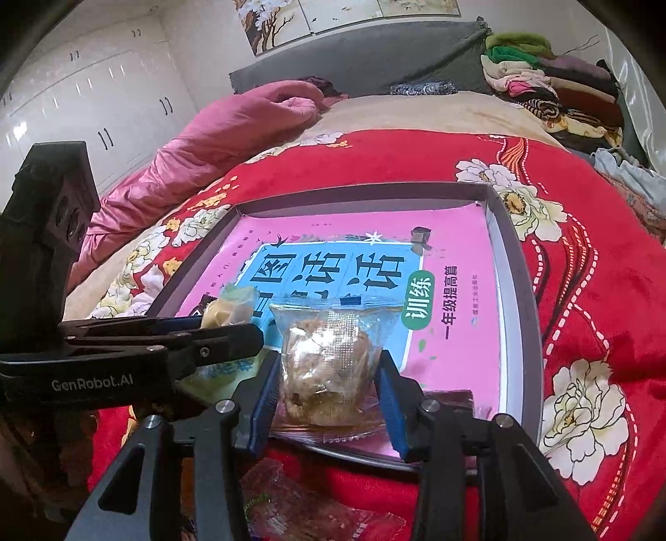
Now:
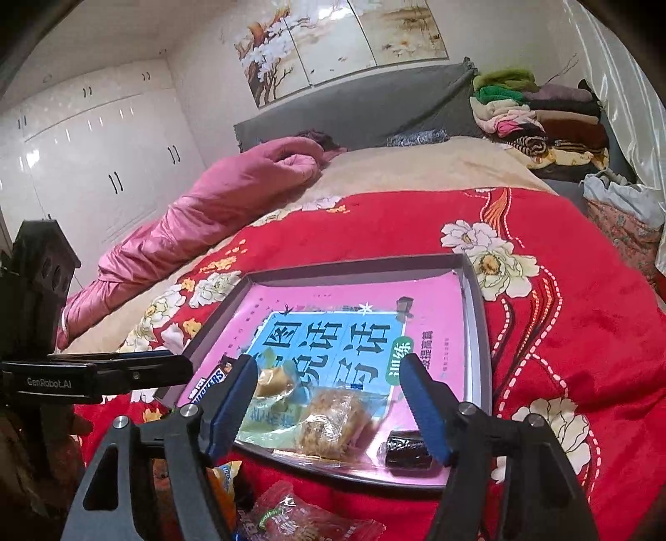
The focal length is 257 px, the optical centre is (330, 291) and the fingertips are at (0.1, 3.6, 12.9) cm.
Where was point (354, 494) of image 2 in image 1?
[364, 479]
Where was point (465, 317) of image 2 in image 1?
[493, 255]
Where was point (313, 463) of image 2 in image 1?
[313, 437]
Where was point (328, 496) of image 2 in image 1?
[331, 480]
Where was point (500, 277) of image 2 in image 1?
[526, 218]
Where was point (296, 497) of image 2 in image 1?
[287, 480]
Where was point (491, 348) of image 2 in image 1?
[527, 292]
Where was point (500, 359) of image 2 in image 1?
[539, 306]
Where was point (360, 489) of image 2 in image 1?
[372, 472]
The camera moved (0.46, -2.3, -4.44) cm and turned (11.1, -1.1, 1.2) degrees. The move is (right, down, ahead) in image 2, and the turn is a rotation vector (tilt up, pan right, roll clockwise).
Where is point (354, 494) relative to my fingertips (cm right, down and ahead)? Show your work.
Same point in image 1: (364, 479)
Lens distortion: too large to triangulate
Depth by eye ≈ 12.1 cm
Right of the camera ≈ 1.5 cm
Down from the camera ≈ 12.6 cm
Offset = (right, down, depth) − fingertips = (1.5, 12.6, 12.1) − (0.1, 3.6, 12.9) = (1.4, 9.0, -0.8) cm
Between the fingers? no
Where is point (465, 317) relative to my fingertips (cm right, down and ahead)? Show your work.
Same point in image 1: (493, 255)
Lens distortion: too large to triangulate
Depth by eye ≈ 20.9 cm
Right of the camera ≈ 12.3 cm
Down from the camera ≈ 2.4 cm
Offset = (right, down, depth) − fingertips = (12.3, 2.4, 20.9) − (0.1, 3.6, 12.9) = (12.2, -1.2, 8.0) cm
Between the fingers? no
